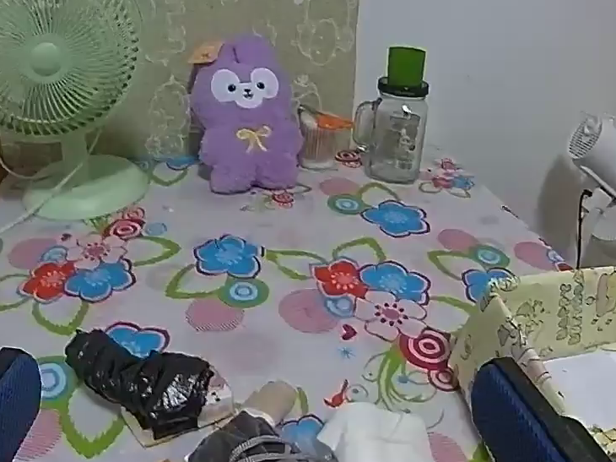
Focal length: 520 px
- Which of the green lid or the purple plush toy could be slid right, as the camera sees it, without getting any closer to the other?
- the green lid
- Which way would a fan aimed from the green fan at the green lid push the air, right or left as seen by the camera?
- right
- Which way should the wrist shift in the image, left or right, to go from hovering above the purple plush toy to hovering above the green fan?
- left
